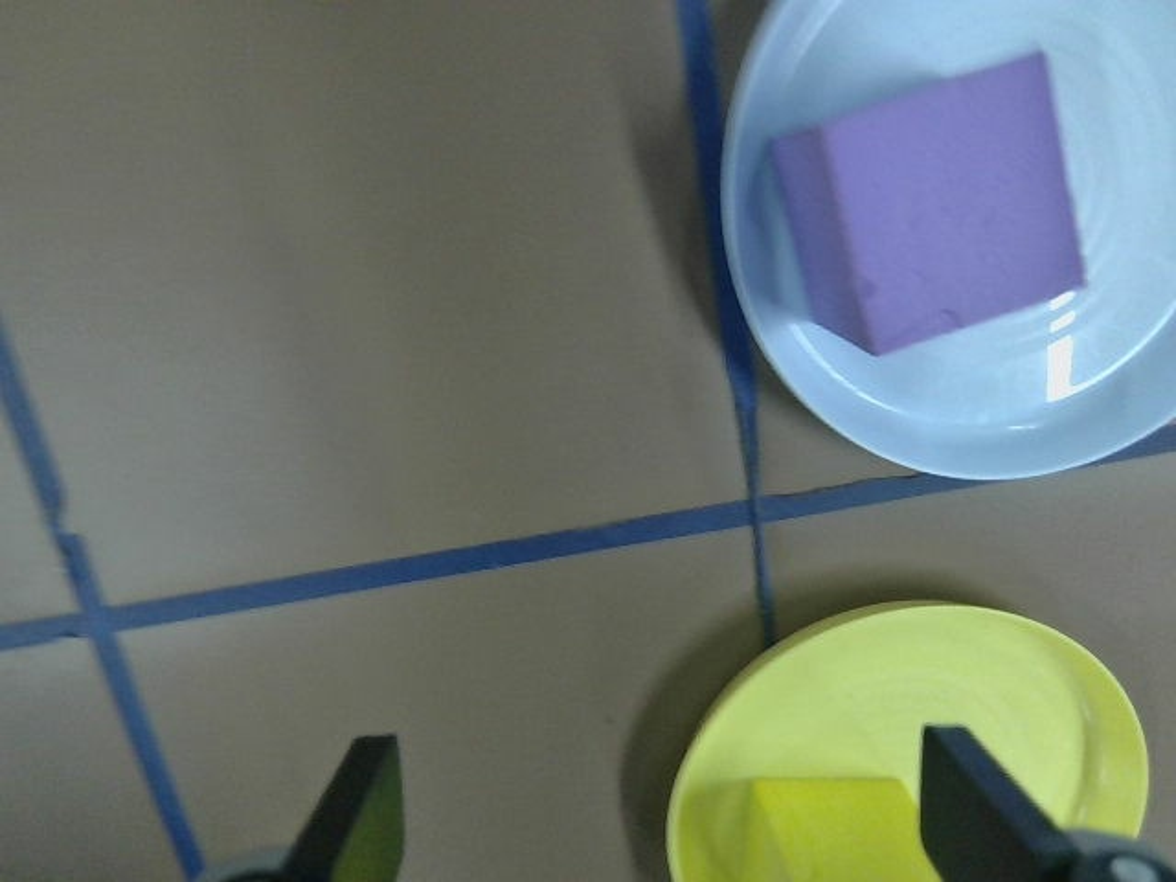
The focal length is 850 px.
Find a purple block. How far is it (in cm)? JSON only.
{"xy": [928, 206], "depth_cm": 21.0}
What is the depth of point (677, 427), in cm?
29.6
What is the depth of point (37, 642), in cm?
30.9
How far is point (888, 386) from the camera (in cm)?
28.9
